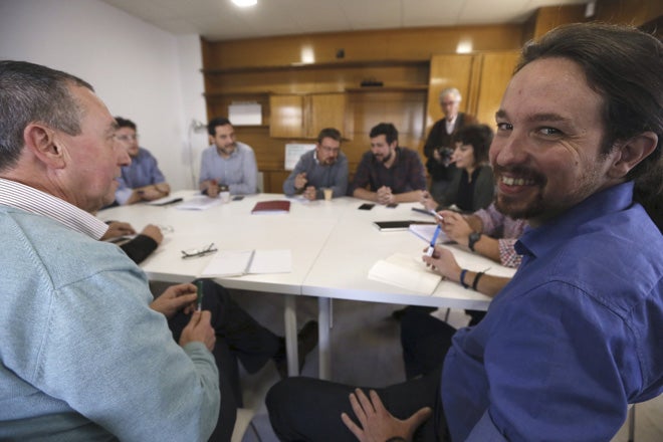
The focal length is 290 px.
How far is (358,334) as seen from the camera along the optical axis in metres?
1.97

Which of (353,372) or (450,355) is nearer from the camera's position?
(450,355)

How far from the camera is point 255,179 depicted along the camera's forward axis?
295 cm

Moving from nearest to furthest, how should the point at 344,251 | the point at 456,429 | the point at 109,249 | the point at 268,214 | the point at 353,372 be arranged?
the point at 109,249, the point at 456,429, the point at 344,251, the point at 353,372, the point at 268,214

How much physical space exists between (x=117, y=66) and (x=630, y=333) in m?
4.94

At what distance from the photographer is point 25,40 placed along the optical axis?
2736 mm

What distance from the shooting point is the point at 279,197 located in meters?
2.62

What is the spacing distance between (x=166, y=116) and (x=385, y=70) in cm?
343

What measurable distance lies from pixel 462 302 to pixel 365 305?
1385 mm

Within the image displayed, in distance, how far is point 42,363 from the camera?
0.46 meters

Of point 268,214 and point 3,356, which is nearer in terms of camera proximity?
point 3,356

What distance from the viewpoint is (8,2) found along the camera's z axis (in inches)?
103

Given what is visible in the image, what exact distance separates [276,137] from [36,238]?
4528mm

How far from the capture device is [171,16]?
3.87m

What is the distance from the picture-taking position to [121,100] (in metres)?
3.71

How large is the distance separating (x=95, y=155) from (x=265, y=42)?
4872 millimetres

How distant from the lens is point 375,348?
185 centimetres

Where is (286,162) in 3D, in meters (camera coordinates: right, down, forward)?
(-0.75, -0.98, 4.91)

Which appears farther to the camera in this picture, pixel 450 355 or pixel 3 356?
pixel 450 355

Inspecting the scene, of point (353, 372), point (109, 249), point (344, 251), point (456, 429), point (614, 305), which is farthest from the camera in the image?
point (353, 372)

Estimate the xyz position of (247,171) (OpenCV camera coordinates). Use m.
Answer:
(-0.85, -0.50, 2.96)

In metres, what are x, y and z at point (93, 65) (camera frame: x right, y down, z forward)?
(-2.72, -1.77, 3.35)

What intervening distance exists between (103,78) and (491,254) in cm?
444
